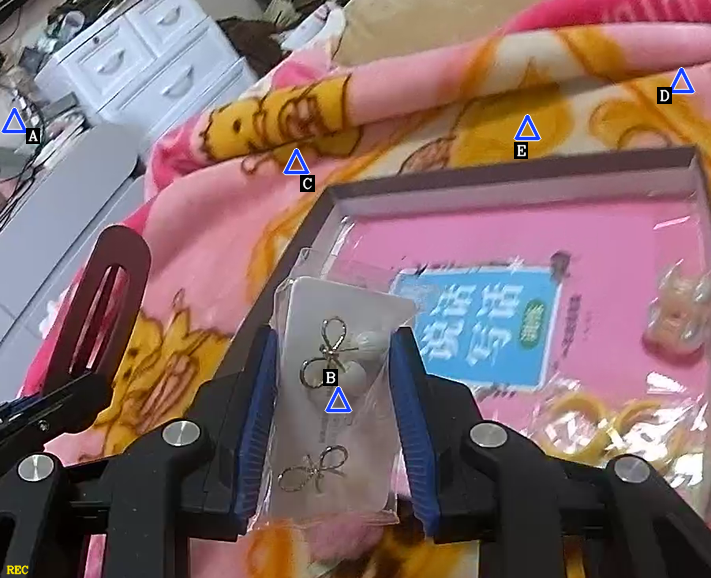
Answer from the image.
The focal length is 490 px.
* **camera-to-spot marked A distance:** 122.2 centimetres
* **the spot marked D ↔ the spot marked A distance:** 170.1 centimetres
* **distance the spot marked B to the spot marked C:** 44.3 centimetres
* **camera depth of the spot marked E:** 39.4 centimetres
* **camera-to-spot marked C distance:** 53.2 centimetres
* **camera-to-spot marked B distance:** 12.9 centimetres
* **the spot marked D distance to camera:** 30.5 centimetres
